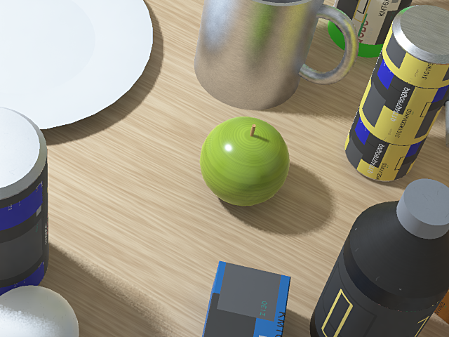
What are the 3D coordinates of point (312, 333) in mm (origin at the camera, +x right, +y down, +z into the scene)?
(57, 106, 598)

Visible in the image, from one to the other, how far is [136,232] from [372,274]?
18.8cm

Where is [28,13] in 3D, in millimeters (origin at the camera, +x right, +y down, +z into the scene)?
(-155, -122, 734)

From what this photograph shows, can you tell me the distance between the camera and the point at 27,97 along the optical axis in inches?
26.73

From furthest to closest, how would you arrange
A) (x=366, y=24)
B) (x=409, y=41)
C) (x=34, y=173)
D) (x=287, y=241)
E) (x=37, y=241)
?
(x=366, y=24)
(x=287, y=241)
(x=409, y=41)
(x=37, y=241)
(x=34, y=173)

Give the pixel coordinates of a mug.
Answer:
[264,49]

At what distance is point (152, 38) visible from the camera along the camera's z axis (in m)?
0.722

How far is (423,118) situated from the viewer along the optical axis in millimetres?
628

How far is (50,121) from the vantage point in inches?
25.95

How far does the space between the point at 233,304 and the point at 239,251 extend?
0.073 m

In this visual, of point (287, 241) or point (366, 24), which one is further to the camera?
point (366, 24)

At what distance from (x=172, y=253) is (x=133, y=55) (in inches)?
6.71

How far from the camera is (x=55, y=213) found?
0.631 meters

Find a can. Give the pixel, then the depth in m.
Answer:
(402, 95), 0.612 m

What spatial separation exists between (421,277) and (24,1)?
1.337 ft

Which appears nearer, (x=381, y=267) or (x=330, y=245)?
(x=381, y=267)

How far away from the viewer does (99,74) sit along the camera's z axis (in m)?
0.698

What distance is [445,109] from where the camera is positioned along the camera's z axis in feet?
2.396

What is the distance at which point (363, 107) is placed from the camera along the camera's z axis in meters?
0.654
